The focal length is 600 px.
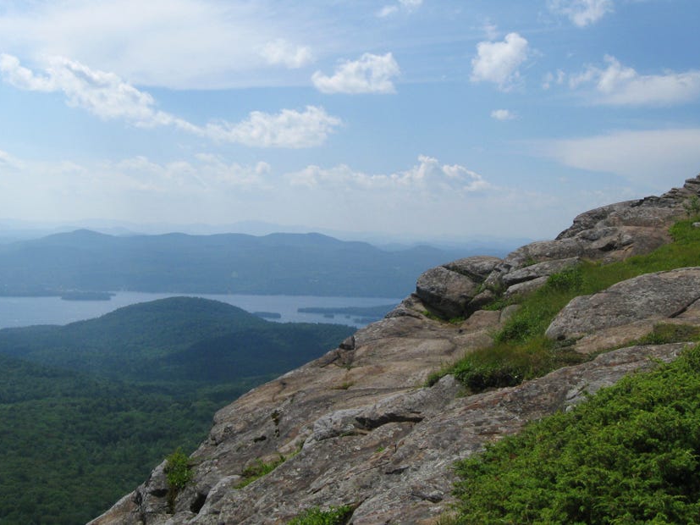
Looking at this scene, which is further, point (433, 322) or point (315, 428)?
point (433, 322)

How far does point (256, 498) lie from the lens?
11509 millimetres

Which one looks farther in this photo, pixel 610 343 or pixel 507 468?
pixel 610 343

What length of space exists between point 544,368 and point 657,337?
7.08 ft

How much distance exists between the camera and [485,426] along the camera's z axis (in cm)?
978

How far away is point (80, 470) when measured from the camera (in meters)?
77.5

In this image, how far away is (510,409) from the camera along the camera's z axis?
33.3 feet

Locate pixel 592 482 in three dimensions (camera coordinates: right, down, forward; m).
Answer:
(2.65, 2.40, 6.49)

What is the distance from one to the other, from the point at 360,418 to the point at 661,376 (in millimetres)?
6440

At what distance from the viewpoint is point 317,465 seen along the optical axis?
11.7 m

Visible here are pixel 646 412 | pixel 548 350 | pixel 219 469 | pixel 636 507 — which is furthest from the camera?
pixel 219 469

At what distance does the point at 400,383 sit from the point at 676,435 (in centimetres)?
952

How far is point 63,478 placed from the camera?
73.6 m

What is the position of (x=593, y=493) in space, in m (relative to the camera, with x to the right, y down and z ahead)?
(2.64, 2.50, 6.43)

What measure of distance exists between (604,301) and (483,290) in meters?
8.07

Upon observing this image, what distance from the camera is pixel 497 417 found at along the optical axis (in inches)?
394

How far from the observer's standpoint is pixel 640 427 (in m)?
6.93

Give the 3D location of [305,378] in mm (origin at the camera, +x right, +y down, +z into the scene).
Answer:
(-1429, 3804, 19635)

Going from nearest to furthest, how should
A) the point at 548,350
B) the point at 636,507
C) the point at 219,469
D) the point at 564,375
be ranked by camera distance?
1. the point at 636,507
2. the point at 564,375
3. the point at 548,350
4. the point at 219,469

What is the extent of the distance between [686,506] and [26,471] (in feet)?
277

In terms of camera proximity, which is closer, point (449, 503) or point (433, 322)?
point (449, 503)

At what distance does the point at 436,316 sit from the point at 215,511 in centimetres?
1231

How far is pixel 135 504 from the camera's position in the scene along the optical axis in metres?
17.0
